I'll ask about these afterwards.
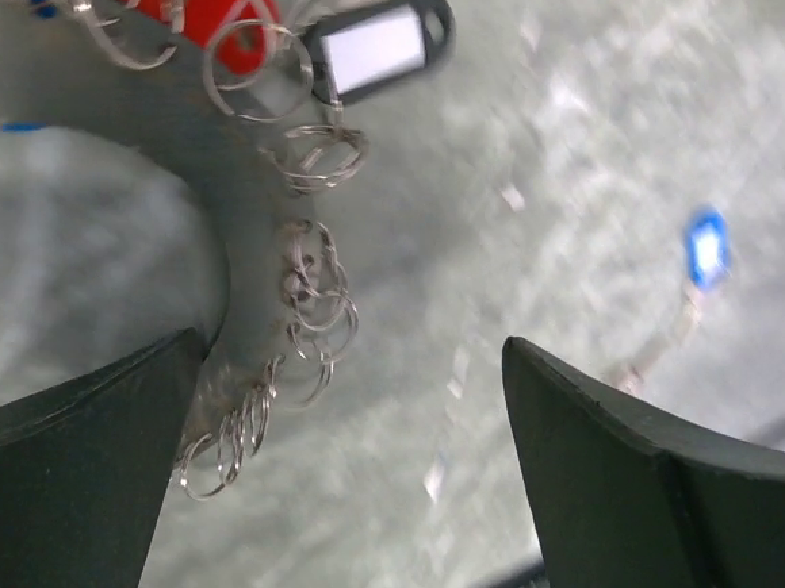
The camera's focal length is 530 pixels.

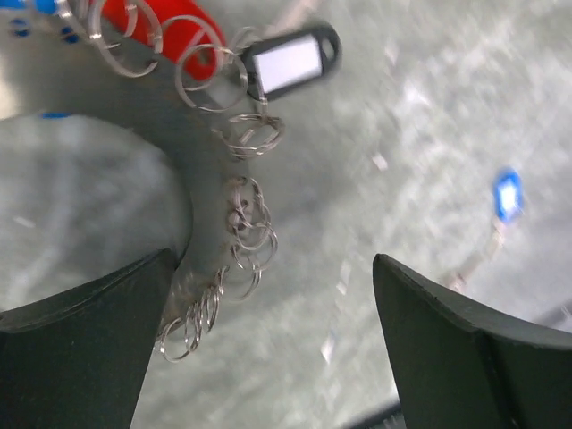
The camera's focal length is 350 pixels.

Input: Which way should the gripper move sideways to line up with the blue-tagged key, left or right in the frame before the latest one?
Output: Right
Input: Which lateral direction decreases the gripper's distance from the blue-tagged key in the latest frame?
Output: Right
